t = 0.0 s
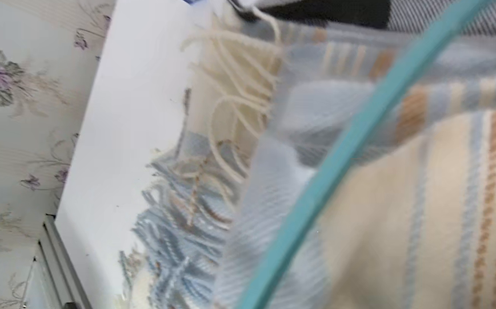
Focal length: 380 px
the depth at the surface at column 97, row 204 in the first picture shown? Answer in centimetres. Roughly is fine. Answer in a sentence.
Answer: It's 49 cm away.
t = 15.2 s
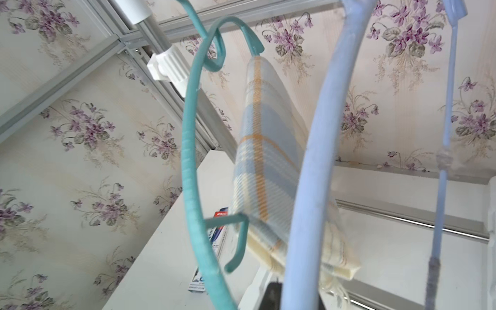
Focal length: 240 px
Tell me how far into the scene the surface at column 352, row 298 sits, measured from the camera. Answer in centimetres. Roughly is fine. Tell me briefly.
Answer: About 40 cm from the camera.
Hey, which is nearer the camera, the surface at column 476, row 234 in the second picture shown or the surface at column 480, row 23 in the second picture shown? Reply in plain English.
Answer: The surface at column 480, row 23 in the second picture shown, it seems.
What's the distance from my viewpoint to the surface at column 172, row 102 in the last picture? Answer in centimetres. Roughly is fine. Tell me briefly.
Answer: Looks like 78 cm.
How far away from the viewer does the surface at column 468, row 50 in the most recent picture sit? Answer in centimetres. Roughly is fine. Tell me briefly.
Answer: Depth: 31 cm.
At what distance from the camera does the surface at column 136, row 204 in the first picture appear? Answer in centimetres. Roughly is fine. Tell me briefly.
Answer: Around 40 cm.
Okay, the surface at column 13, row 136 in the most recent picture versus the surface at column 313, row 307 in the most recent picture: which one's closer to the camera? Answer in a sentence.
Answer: The surface at column 313, row 307 in the most recent picture is closer to the camera.
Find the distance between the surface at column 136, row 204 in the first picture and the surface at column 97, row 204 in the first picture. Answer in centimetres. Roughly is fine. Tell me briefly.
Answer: roughly 12 cm
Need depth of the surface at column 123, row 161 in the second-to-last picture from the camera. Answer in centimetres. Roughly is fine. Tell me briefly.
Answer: Looks like 45 cm.
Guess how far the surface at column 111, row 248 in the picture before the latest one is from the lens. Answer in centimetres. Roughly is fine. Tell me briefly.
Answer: Close to 43 cm.
